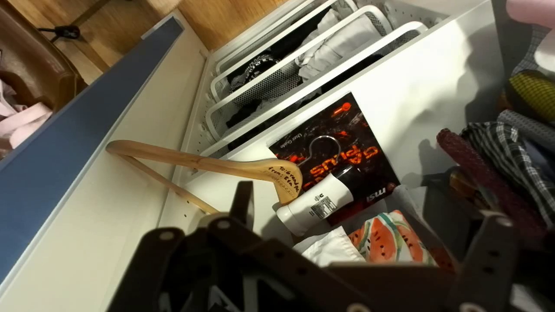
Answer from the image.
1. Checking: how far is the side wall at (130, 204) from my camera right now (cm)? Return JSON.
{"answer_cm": 42.5}
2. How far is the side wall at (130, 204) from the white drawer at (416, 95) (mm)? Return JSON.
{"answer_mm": 426}
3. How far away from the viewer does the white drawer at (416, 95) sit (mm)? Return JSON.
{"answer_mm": 460}
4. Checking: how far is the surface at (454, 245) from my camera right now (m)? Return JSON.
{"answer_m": 0.133}
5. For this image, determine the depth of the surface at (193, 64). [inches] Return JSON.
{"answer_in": 39.1}
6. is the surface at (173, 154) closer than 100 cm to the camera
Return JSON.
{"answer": true}
